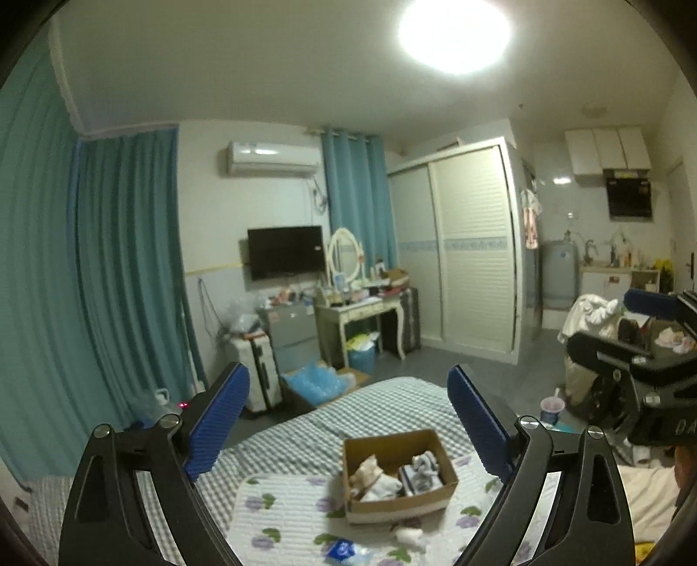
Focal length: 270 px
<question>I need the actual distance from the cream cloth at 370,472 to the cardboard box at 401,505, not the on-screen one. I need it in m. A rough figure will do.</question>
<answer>approx. 0.1 metres</answer>
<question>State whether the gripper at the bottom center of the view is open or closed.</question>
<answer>It is open.</answer>
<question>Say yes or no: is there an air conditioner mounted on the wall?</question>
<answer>Yes, there is.</answer>
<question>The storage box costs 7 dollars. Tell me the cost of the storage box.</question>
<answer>7 dollars</answer>
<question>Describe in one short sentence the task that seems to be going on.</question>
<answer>Small cloth items, possibly socks, seem to be being sorted into or out of a box on the bed.</answer>
